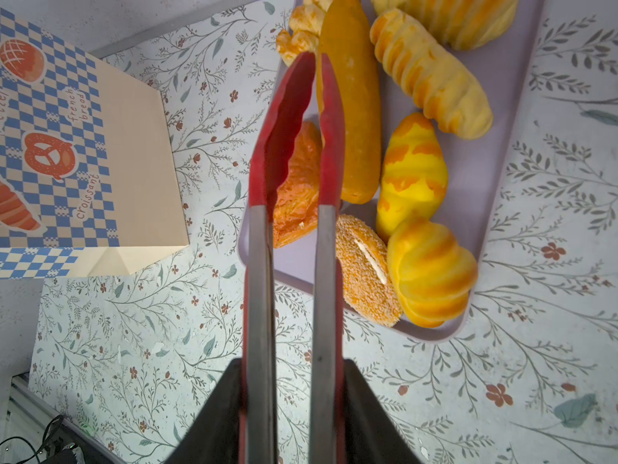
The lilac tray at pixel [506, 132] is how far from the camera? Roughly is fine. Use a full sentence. Relative to the camera, the lilac tray at pixel [506, 132] sits at a depth of 252mm.
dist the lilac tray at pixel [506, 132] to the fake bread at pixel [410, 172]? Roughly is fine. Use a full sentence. The lilac tray at pixel [506, 132] and the fake bread at pixel [410, 172] sit about 98mm from each other.
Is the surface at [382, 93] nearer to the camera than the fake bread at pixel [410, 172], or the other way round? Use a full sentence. Between the fake bread at pixel [410, 172] and the surface at [382, 93], the one closer to the camera is the fake bread at pixel [410, 172].
